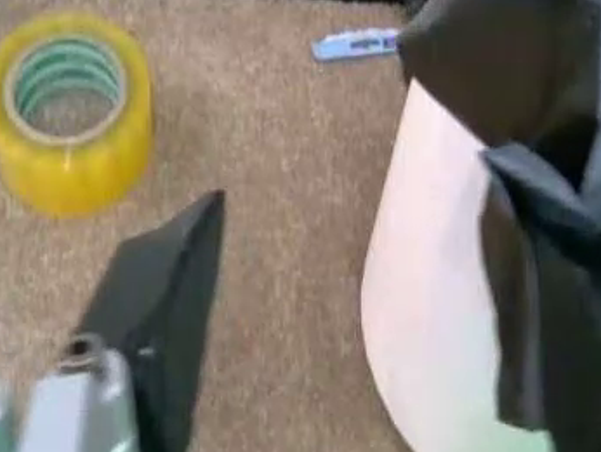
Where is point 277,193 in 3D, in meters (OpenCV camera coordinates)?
(-0.018, -0.020, 0.464)

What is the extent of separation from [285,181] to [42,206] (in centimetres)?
18.7

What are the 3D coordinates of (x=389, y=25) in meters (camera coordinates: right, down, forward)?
(0.092, -0.153, 0.572)

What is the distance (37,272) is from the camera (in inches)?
15.81

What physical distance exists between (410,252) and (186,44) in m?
0.299

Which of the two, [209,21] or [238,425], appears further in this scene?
[209,21]

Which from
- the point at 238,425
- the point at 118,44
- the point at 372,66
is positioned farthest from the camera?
the point at 372,66

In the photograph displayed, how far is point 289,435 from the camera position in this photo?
378 mm

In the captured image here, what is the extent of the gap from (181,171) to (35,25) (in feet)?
0.465

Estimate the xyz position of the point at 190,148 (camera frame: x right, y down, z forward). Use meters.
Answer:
(-0.090, -0.048, 0.470)

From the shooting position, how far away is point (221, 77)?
509 millimetres

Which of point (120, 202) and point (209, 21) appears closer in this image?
point (120, 202)

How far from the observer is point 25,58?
431 mm

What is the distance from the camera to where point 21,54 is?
16.97 inches

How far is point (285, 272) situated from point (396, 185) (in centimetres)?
13.4

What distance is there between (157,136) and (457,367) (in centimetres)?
28.5

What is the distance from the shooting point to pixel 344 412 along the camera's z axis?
1.279 ft

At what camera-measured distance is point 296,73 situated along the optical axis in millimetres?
526

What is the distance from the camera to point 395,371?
1.180ft

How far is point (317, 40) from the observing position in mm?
550

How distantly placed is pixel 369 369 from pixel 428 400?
2.85 inches

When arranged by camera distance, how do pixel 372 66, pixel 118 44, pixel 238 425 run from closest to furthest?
pixel 238 425, pixel 118 44, pixel 372 66

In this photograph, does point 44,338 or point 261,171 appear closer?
point 44,338
